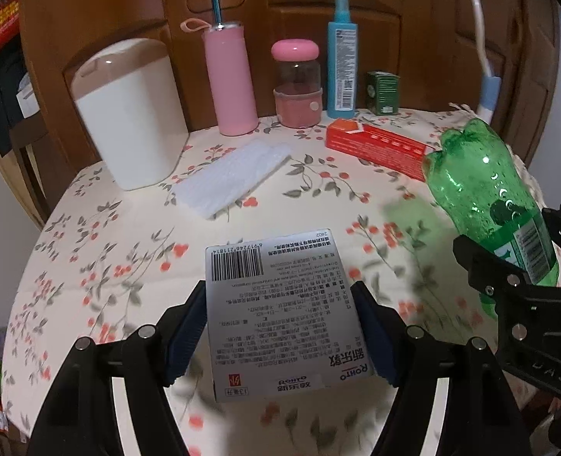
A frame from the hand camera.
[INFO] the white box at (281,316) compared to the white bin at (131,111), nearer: the white box
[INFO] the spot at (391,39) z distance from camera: 29 centimetres
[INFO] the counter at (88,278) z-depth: 18 centimetres
